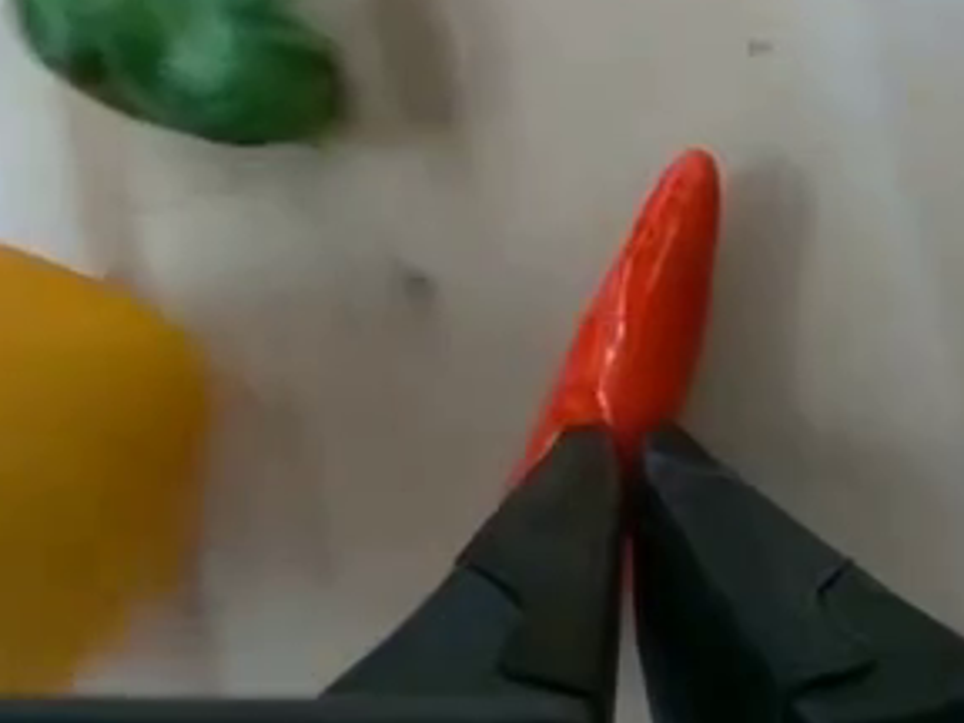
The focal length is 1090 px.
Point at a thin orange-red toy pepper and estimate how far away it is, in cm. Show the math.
Pixel: (627, 373)
Endpoints: (589, 308), (697, 354)
Size in pixels = sqrt((697 - 589)^2 + (354 - 308)^2) = 117 px
Actual size: about 1.2 cm
Distance from the camera = focal length * actual size / size in pixels = 1090 * 1.2 / 117 = 11.2 cm
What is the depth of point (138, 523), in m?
0.102
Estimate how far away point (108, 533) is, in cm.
9.9
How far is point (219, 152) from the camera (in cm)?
12.8
